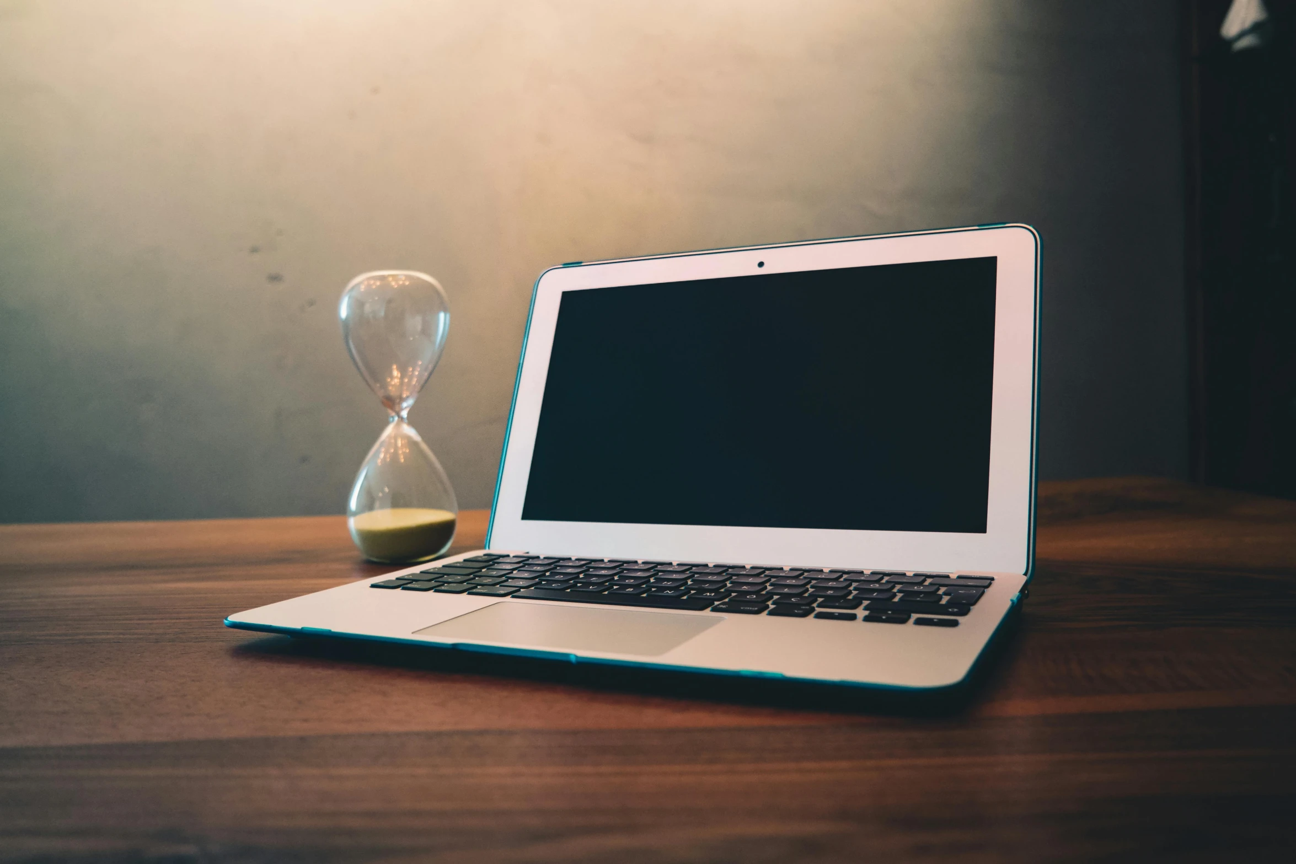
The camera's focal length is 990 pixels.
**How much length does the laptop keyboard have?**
23.9 centimetres

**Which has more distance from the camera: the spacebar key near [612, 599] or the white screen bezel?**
the white screen bezel

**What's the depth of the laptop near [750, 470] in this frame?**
48.2 centimetres

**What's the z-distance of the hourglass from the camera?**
56.9 centimetres

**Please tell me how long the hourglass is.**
16.6 centimetres

